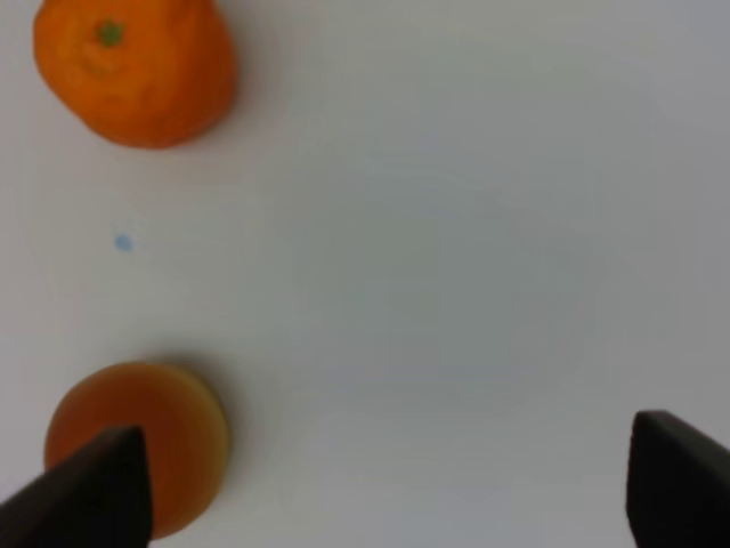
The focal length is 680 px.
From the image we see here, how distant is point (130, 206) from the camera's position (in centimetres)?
29.1

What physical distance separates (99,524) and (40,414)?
20.7cm

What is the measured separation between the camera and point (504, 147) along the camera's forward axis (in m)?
0.284

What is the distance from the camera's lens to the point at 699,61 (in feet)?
0.929

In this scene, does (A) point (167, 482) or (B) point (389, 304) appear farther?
(B) point (389, 304)

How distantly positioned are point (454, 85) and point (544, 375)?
12.5cm

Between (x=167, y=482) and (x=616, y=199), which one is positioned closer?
(x=167, y=482)

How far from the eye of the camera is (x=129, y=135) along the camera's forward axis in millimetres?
251

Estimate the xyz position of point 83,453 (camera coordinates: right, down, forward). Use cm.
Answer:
(-4.2, 2.6, 10.4)

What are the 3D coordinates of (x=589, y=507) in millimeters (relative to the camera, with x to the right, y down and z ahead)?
(88, 89, 271)

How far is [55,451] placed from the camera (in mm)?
234

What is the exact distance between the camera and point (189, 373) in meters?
0.276

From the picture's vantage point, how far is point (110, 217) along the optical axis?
291 millimetres

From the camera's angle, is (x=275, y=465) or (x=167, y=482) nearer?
(x=167, y=482)

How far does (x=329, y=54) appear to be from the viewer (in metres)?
0.292

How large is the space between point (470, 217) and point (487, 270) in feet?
0.075

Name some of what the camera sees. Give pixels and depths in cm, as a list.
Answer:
- red-orange fruit (175,445): 23.2 cm

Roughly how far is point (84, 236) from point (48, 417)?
76 mm
